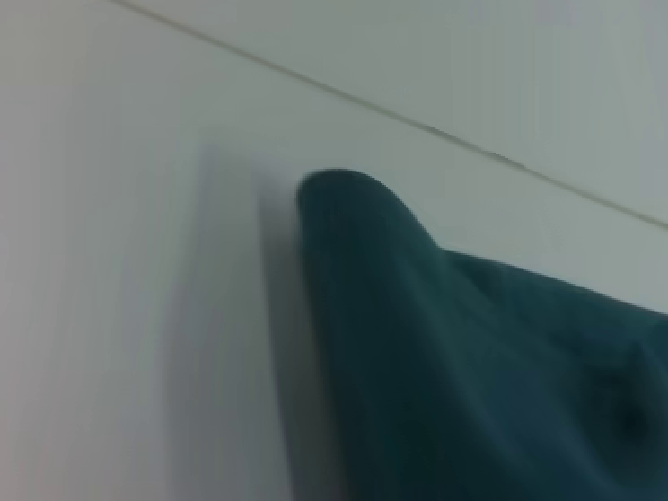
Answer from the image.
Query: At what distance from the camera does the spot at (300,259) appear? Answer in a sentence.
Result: It's 29.3 centimeters away.
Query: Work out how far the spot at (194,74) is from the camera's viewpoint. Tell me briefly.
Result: Somewhere near 30.5 centimeters.
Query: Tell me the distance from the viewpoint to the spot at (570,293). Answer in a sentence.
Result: It's roughly 34.9 centimeters from the lens.
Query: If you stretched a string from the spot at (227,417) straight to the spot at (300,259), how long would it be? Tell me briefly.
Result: About 5.7 centimeters apart.
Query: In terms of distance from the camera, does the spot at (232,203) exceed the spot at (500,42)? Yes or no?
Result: no
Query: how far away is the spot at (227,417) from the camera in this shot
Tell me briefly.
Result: Around 25.2 centimeters.
